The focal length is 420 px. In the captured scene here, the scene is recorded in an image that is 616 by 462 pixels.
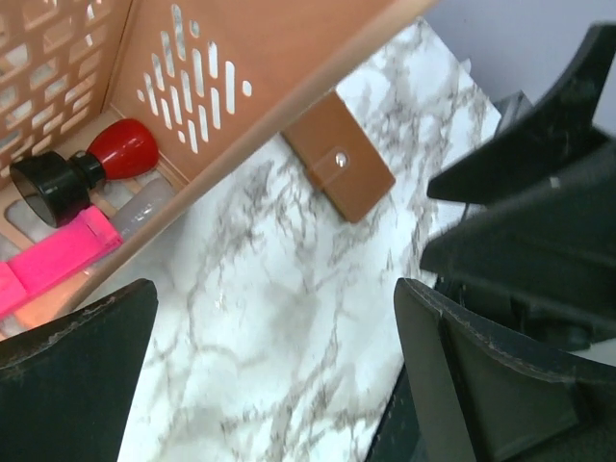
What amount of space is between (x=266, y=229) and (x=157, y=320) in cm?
10.7

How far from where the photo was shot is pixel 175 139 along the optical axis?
0.24 meters

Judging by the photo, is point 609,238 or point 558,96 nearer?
point 609,238

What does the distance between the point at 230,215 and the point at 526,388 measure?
0.27 m

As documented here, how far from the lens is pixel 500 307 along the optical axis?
0.38 m

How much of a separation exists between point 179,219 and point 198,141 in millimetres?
83

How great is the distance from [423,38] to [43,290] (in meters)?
0.46

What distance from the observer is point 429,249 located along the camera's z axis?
172 millimetres

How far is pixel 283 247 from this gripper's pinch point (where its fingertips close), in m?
0.19

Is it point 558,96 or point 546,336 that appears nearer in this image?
point 558,96

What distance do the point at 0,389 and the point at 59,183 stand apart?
0.587 ft

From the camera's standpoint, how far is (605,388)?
2.04 inches

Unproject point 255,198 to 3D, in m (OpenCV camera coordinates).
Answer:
(-0.042, -0.025, 0.331)

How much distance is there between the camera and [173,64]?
0.656ft

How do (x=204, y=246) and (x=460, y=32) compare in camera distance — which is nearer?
(x=204, y=246)

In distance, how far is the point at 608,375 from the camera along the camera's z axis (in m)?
0.07

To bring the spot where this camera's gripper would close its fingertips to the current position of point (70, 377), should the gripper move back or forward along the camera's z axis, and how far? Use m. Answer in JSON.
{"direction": "back", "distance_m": 0.060}

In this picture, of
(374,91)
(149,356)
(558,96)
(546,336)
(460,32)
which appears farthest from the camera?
(460,32)

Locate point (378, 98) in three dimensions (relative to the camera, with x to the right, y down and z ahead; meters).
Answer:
(0.072, -0.136, 0.430)

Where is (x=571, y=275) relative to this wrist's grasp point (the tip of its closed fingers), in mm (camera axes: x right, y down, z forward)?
(108, -4, 6)

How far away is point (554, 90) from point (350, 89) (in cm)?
21.9

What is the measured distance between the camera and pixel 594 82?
0.702ft

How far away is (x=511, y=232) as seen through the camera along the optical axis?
156 mm

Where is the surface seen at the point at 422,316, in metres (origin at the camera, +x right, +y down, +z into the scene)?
(0.033, 0.025, 0.121)

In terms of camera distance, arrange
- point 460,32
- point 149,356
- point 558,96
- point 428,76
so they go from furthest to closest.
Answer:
point 460,32
point 428,76
point 149,356
point 558,96

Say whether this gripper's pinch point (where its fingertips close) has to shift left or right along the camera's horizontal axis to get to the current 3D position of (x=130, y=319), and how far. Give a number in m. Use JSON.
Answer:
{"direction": "left", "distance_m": 0.042}

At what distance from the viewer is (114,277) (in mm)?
264
